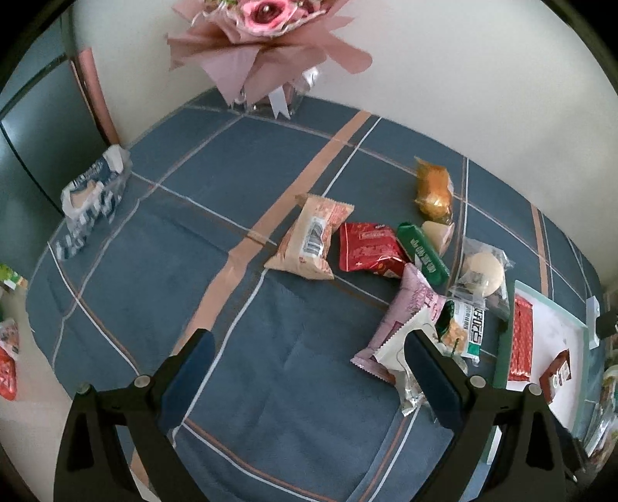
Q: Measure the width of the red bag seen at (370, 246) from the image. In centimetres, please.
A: About 7.1 cm across.
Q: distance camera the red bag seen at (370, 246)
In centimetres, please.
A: It's 24.5 cm away.
